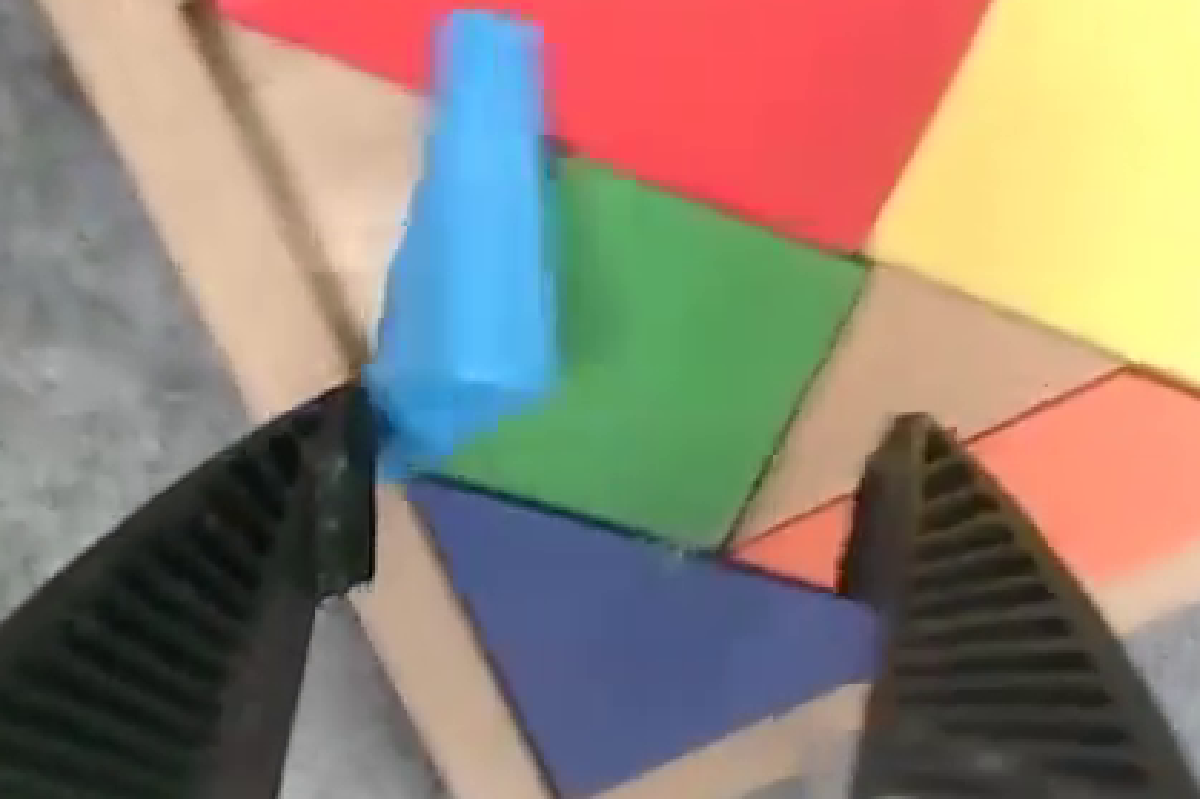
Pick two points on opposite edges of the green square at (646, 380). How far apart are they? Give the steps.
Real size ≈ 3.6 cm
Edges: (593, 516), (715, 210)
Apparent size = √((715 − 593)² + (516 − 210)²) = 329 px
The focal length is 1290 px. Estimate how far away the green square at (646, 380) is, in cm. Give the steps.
Distance from the camera = focal length × real size / apparent size = 1290 × 3.6 / 329 = 14.1 cm
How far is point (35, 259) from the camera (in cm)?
13.1
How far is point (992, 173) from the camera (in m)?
0.134
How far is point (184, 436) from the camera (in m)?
0.139
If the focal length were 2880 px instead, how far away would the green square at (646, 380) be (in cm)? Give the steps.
Distance from the camera = focal length × real size / apparent size = 2880 × 3.6 / 329 = 31.5 cm
